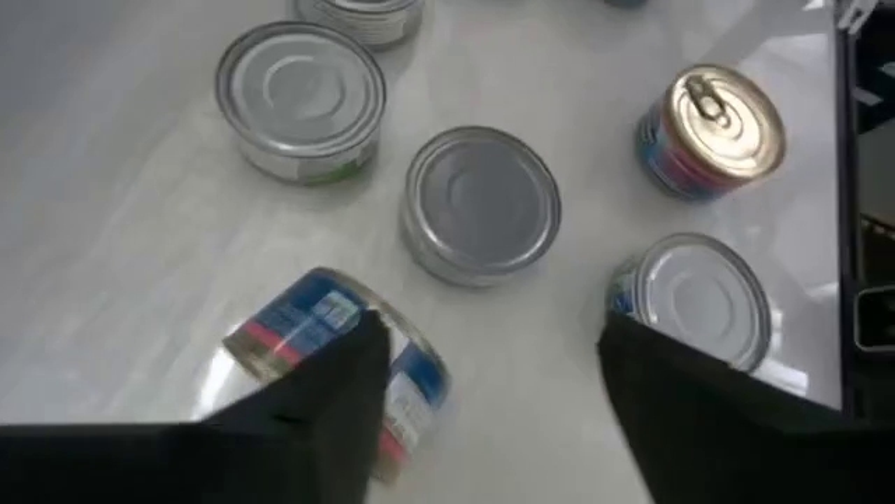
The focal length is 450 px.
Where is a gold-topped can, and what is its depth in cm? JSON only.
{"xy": [711, 126], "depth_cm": 27.8}
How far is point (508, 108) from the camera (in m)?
0.299
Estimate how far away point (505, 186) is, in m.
0.240
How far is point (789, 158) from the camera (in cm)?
35.0
